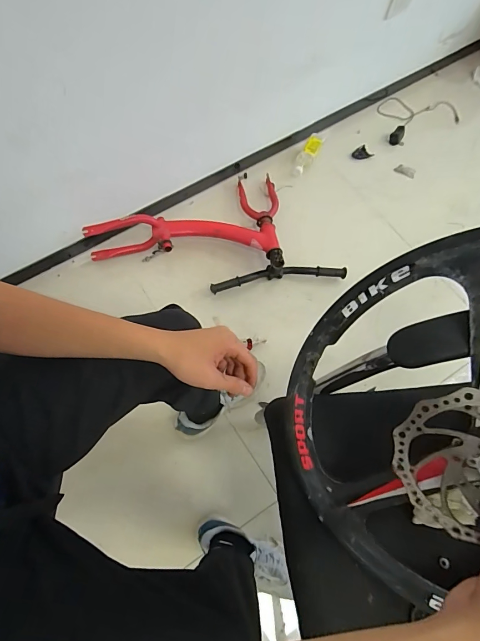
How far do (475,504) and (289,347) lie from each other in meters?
0.686

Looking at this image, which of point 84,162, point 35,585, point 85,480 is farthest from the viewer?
point 84,162

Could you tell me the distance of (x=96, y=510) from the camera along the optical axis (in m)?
0.694

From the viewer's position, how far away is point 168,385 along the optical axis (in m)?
0.502

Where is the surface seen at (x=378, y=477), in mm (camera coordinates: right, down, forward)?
(155, 187, 412)

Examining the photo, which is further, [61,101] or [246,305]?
[246,305]

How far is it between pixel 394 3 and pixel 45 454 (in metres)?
1.482

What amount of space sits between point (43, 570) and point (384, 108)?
1.716 metres

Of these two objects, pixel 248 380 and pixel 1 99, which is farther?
pixel 1 99

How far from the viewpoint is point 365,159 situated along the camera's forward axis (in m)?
1.377

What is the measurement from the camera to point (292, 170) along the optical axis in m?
1.311

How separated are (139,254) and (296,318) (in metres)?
0.522

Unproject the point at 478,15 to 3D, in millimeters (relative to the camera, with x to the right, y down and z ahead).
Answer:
(854, -1101, 1537)

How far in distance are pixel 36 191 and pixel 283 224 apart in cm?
78.6

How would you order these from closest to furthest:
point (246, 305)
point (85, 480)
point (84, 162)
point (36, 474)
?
1. point (36, 474)
2. point (85, 480)
3. point (84, 162)
4. point (246, 305)

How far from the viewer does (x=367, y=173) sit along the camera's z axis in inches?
53.69

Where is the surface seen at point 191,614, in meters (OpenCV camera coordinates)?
(-0.057, 0.334, 0.364)

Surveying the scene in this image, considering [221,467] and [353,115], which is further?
[353,115]

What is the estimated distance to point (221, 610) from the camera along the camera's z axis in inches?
14.76

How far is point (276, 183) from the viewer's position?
131.0 cm

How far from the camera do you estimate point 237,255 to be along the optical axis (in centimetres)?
115.2

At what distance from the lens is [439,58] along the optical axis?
61.73 inches

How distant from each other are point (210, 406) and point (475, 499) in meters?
0.510
